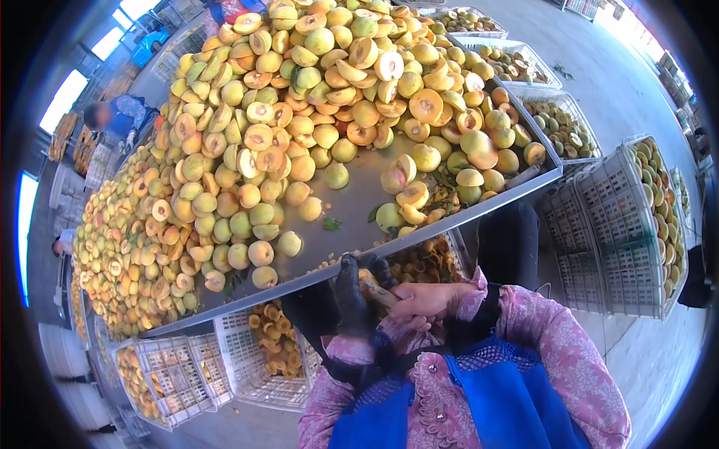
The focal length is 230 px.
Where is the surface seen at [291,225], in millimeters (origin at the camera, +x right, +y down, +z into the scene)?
(-187, -13, 524)

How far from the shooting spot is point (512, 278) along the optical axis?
37.9 cm

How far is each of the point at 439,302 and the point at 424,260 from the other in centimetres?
31.1

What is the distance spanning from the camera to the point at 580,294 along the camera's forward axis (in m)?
0.60

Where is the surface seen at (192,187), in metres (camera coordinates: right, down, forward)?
(-0.431, -0.104, 0.429)

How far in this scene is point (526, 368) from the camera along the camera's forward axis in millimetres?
193

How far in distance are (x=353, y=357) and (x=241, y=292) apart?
0.34 metres

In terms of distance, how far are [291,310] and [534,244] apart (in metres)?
0.54

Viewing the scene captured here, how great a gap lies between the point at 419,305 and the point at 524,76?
3.367 feet

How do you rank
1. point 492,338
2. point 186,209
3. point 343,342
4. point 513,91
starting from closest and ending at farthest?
1. point 492,338
2. point 343,342
3. point 186,209
4. point 513,91

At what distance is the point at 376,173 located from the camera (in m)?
0.52

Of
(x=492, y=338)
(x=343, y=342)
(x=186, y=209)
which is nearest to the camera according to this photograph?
(x=492, y=338)

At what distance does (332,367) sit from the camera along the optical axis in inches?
13.22

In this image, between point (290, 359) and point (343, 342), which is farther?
point (290, 359)

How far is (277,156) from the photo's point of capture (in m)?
0.43

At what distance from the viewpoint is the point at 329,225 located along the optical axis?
48.8 centimetres

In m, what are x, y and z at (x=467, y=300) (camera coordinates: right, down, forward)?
(0.142, 0.103, 0.304)

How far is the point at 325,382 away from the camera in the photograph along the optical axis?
0.31 metres

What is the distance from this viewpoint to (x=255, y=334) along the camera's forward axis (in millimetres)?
814

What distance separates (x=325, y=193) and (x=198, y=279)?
0.50 m

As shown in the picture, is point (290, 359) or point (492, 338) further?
point (290, 359)

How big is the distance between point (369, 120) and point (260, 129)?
0.759 feet
